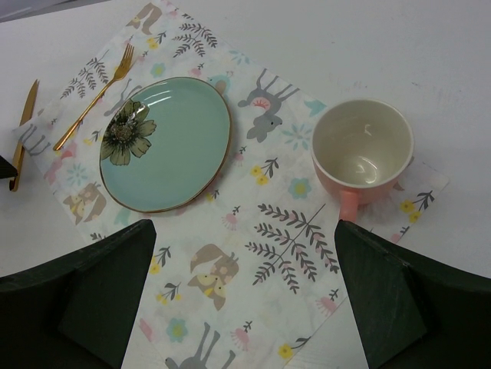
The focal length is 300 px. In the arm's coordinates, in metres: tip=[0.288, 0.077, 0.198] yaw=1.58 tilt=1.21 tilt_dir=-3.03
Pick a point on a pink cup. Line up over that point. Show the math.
Pink cup: at (362, 150)
Where the gripper would land: (295, 260)
Gap right in the picture ≈ 0.081 m
Gap up in the picture ≈ 0.114 m
Picture right, in the arm's axes = (cos(yaw), sin(yaw)) = (cos(1.58), sin(1.58)) = (-0.009, 1.000)
Picture up, in the arm's axes = (-sin(yaw), cos(yaw)) = (-1.000, -0.009)
Move = gap right · picture right + gap up · picture up = 0.081 · (-0.009, 1.000) + 0.114 · (-1.000, -0.009) = (-0.115, 0.080) m
Goal = tip + move = (0.288, 0.077) + (-0.115, 0.080) = (0.173, 0.157) m
Distance to move = √((-0.115)² + 0.080²) = 0.140 m
Lined up already (within 0.02 m)? 0.140 ≥ 0.02, so no
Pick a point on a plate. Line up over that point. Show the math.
Plate: at (165, 146)
Where the gripper would land: (295, 260)
Gap right in the picture ≈ -0.170 m
Gap up in the picture ≈ 0.158 m
Picture right, in the arm's axes = (cos(yaw), sin(yaw)) = (cos(1.58), sin(1.58)) = (-0.009, 1.000)
Picture up, in the arm's axes = (-sin(yaw), cos(yaw)) = (-1.000, -0.009)
Move = gap right · picture right + gap up · picture up = -0.170 · (-0.009, 1.000) + 0.158 · (-1.000, -0.009) = (-0.156, -0.171) m
Goal = tip + move = (0.288, 0.077) + (-0.156, -0.171) = (0.132, -0.094) m
Distance to move = √((-0.156)² + (-0.171)²) = 0.231 m
Lined up already (within 0.02 m)? 0.231 ≥ 0.02, so no
